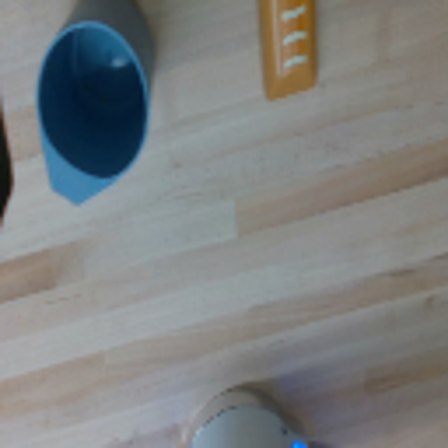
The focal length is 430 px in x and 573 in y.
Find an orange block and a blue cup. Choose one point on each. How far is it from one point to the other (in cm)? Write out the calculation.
Orange block: at (292, 43), depth ≈ 38.0 cm
Blue cup: at (92, 106), depth ≈ 40.3 cm
Offset in the image plane ≈ 18.5 cm
Depth offset = 40.3 - 38.0 = 2.3 cm
Straight-line distance = √(offset in the image plane² + depth offset²) = √(18.5² + 2.3²) = 18.6 cm
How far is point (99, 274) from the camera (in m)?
0.47
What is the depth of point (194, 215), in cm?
45.3
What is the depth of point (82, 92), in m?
0.40
